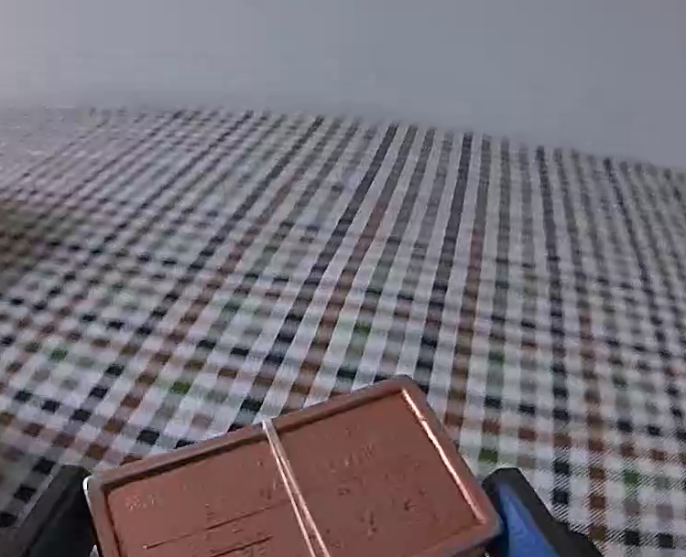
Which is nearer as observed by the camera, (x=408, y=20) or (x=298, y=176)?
(x=298, y=176)

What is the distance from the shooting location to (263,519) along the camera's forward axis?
90 millimetres

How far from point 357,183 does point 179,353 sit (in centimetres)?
16.4

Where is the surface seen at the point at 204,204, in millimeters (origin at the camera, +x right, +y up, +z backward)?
(-74, 40, -294)

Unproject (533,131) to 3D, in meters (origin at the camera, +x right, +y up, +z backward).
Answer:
(0.144, 0.112, -0.398)

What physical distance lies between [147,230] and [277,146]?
0.12 metres

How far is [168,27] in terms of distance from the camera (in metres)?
0.40

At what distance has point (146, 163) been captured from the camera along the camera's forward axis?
1.110 ft

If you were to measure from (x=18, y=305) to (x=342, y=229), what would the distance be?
158 mm

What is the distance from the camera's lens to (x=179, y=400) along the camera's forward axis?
18.3 centimetres

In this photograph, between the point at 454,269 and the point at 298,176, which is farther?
the point at 298,176

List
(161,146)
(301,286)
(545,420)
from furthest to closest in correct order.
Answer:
1. (161,146)
2. (301,286)
3. (545,420)

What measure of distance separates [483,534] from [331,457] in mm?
32

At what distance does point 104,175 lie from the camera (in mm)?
323

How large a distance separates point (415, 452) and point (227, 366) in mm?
110

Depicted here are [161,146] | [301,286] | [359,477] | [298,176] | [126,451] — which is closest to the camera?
[359,477]

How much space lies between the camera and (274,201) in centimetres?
30.0

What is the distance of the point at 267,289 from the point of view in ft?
0.78

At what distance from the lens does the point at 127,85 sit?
1.418 ft

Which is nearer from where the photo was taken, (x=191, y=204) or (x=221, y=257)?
(x=221, y=257)

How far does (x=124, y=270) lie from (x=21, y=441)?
101 millimetres

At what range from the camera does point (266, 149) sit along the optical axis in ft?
1.18

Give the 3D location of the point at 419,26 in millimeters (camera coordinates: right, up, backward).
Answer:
(57, 180, -372)
